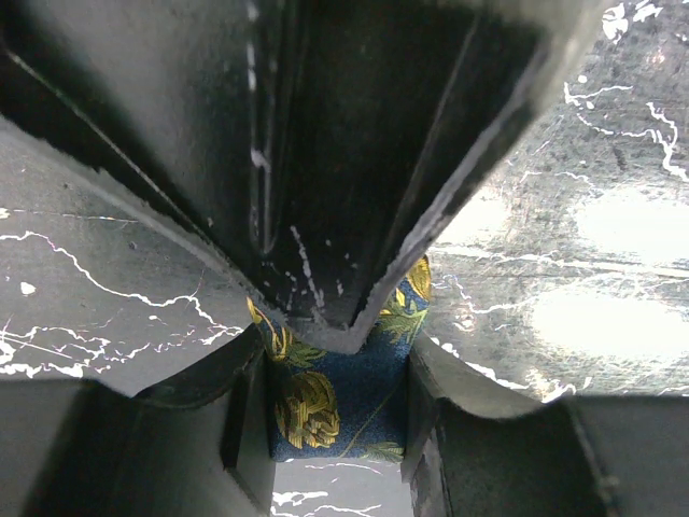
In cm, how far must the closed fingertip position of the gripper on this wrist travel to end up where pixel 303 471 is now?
9.7

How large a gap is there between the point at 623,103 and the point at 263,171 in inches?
4.95

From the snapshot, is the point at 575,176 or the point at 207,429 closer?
the point at 207,429

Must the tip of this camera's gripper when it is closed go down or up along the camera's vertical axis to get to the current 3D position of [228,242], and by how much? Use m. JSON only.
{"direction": "up", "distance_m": 0.023}

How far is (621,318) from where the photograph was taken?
0.17 m

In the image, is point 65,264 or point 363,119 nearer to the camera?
point 363,119

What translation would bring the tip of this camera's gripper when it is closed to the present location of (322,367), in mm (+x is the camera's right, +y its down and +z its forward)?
(-4, 6, -50)

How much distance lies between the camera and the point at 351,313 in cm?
8.3

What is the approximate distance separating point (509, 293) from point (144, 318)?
135 mm

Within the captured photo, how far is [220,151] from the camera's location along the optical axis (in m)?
0.06

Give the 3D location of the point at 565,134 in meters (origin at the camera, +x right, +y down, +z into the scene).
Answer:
(0.070, -0.041, 0.132)

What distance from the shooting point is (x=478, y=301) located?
16.1cm

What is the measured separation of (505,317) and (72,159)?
0.15 metres

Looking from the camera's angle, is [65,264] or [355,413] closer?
[355,413]

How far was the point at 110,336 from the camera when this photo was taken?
15.0 centimetres

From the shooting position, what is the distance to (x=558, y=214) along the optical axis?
0.480 feet

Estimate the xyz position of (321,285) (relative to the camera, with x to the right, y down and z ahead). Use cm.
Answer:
(-0.5, 0.4, 7.8)

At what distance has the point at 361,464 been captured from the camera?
20.1 centimetres

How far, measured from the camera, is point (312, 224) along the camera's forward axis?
0.220 ft

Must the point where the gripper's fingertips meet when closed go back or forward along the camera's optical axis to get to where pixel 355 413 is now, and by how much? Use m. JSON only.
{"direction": "back", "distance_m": 0.046}

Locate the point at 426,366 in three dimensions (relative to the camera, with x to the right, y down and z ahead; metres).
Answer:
(0.018, 0.023, 0.092)

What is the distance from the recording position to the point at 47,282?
0.14 m

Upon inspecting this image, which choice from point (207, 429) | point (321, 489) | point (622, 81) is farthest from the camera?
point (321, 489)

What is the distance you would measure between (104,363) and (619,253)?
0.650 feet

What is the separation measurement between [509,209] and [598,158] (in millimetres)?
32

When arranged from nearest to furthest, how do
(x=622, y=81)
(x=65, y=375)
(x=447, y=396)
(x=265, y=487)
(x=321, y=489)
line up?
(x=447, y=396) → (x=265, y=487) → (x=622, y=81) → (x=65, y=375) → (x=321, y=489)

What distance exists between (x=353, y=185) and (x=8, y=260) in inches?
5.12
